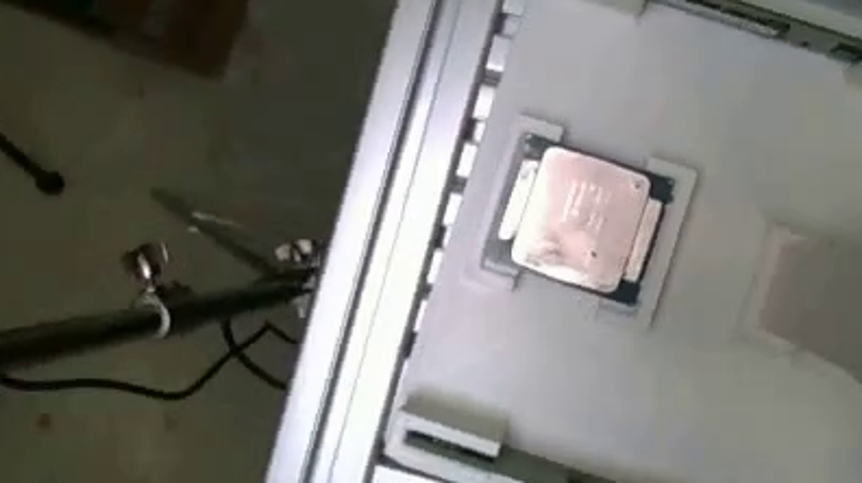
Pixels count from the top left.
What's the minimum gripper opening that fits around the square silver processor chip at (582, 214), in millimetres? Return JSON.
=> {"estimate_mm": 49}
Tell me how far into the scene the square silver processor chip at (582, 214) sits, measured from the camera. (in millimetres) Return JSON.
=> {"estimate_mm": 284}
